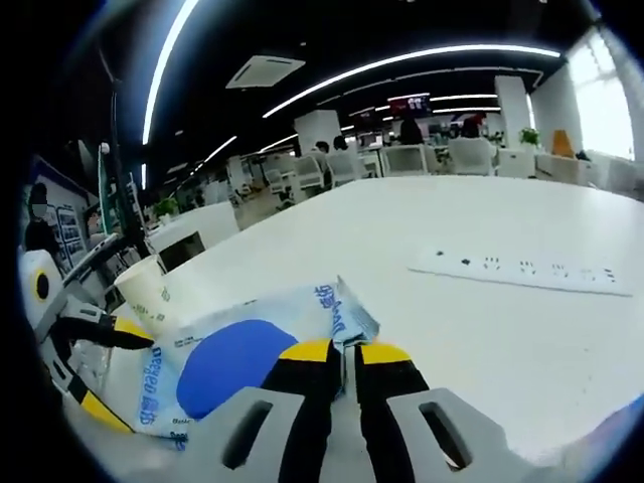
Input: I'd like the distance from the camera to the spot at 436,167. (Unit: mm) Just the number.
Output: 2089
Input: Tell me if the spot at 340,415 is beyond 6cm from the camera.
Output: Yes.
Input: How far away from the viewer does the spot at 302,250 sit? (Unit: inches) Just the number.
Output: 13.0
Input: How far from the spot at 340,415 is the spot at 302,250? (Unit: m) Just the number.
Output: 0.259
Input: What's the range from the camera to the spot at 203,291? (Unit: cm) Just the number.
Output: 26.6
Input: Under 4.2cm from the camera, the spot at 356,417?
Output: No.
